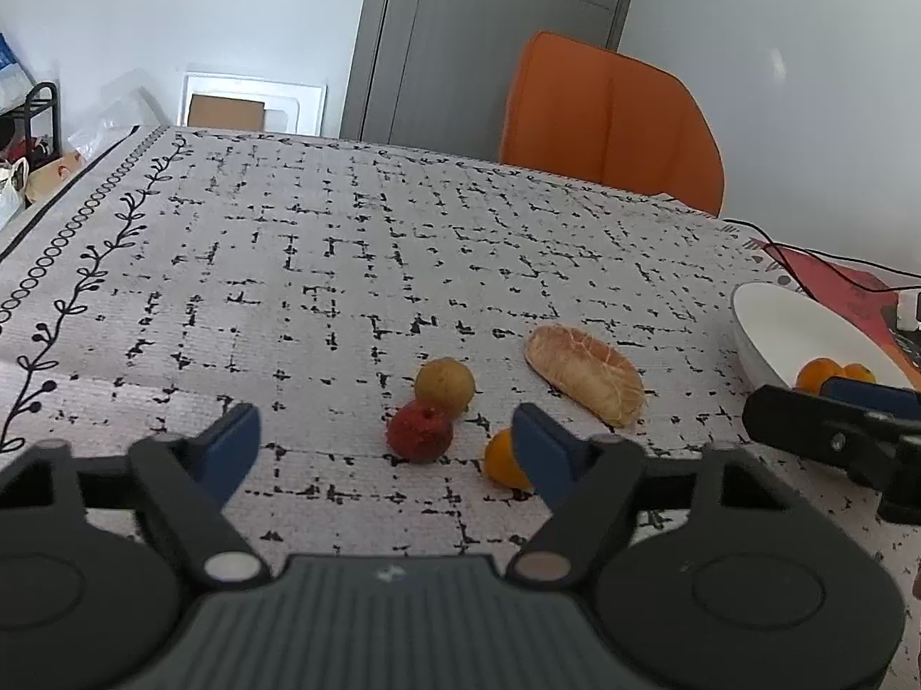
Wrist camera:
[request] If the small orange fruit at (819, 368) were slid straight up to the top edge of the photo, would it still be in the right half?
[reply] yes
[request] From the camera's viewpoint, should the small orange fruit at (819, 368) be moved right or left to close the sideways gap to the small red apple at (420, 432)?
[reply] left
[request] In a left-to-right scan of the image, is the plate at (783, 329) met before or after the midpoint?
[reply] after
